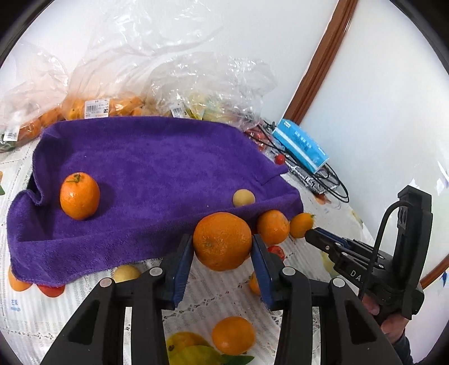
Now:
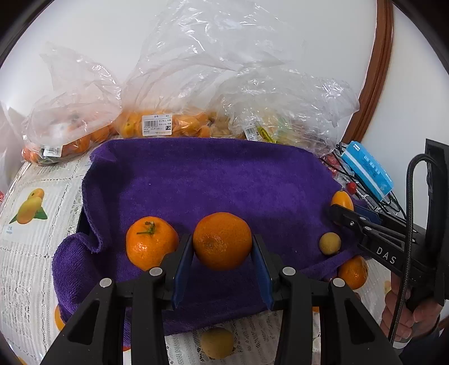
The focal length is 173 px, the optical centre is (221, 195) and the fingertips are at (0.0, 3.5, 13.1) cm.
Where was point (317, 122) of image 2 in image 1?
[241, 100]
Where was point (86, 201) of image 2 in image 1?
[34, 167]
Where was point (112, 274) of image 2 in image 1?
[51, 226]
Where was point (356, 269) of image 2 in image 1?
[273, 221]
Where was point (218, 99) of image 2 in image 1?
[149, 84]
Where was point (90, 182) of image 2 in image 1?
[39, 153]
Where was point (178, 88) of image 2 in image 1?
[115, 75]
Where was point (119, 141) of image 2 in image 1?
[64, 122]
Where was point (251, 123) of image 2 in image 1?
[178, 104]
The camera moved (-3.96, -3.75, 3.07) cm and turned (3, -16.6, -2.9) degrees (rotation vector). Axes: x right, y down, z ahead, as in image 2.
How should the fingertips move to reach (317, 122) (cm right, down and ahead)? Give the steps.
In image 1: (241, 100)
Lens distortion: too large to triangulate
Depth by eye ≈ 25.0 cm
Right of the camera ≈ 16.9 cm
Down from the camera ≈ -12.7 cm
From the fingertips = (right, down, depth) - fingertips = (16.9, -12.7, 25.0) - (0.0, 3.5, 13.1) = (16.9, -16.2, 11.9) cm
Between the fingers? no
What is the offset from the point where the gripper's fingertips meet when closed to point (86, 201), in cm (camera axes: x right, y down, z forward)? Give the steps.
In image 1: (34, 167)
Lens distortion: too large to triangulate
Depth by eye ≈ 11.8 cm
Right of the camera ≈ -12.0 cm
Down from the camera ≈ 0.5 cm
From the fingertips = (right, down, depth) - fingertips = (-12.0, 0.5, 11.8) - (0.0, 3.5, 13.1) = (-12.0, -3.0, -1.3) cm
Between the fingers? no
